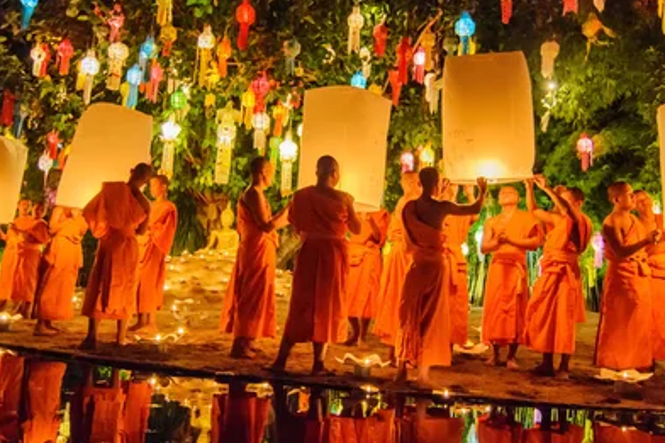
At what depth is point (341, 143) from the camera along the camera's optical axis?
241 inches

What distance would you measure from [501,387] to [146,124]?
4.25 meters

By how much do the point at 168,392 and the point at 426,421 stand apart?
177 cm

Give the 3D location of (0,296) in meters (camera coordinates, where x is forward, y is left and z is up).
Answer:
(10.67, 4.48, -1.00)

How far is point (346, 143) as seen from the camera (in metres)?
6.12

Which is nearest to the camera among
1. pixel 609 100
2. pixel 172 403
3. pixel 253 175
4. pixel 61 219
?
pixel 172 403

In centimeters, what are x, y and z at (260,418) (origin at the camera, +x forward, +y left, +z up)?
(439, 40, -110)

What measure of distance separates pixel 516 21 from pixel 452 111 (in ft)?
22.2

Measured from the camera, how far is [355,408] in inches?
187

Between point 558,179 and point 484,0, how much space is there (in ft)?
12.0

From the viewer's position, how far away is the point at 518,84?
5.49 m

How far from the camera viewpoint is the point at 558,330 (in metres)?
6.22

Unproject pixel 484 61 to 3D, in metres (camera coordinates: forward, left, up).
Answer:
(5.49, -1.09, 1.14)

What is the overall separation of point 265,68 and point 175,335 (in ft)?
16.1

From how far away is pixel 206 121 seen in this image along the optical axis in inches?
488

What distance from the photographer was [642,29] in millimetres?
10278

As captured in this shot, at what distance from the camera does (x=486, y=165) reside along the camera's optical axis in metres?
5.43

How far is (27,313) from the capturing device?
32.8ft

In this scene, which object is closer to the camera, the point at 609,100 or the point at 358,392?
the point at 358,392

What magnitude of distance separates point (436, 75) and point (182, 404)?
24.8 ft

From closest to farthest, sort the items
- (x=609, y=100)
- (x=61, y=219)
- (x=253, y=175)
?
(x=253, y=175) < (x=61, y=219) < (x=609, y=100)

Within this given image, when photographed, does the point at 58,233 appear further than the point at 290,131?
No

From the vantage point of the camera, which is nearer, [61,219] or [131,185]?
[131,185]
